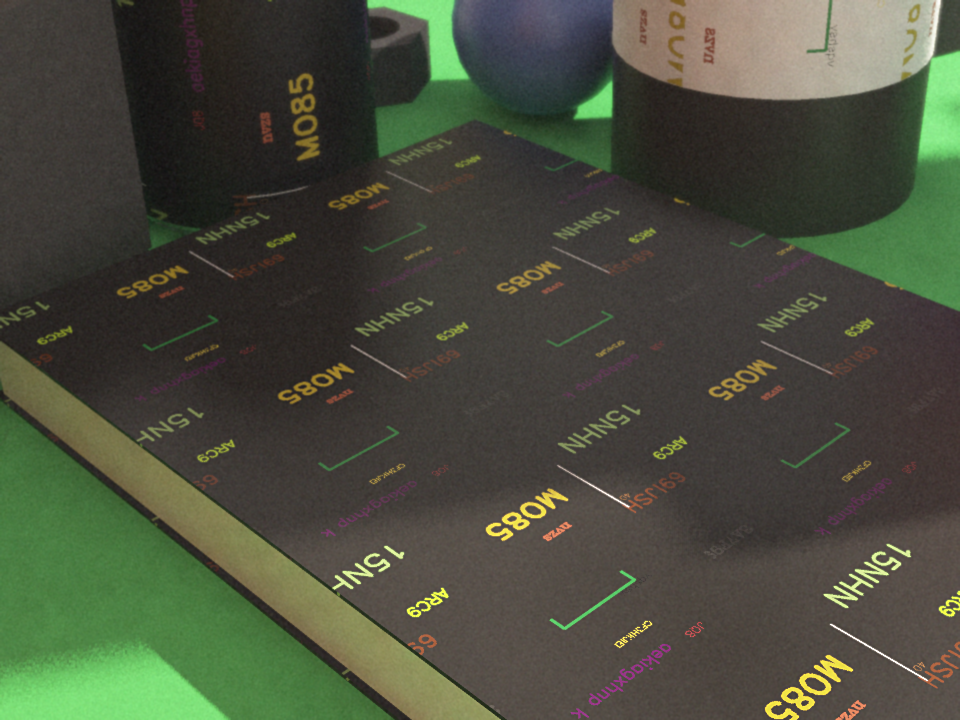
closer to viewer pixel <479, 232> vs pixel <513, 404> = pixel <513, 404>
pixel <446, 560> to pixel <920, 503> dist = 9 cm
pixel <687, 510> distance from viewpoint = 27 cm
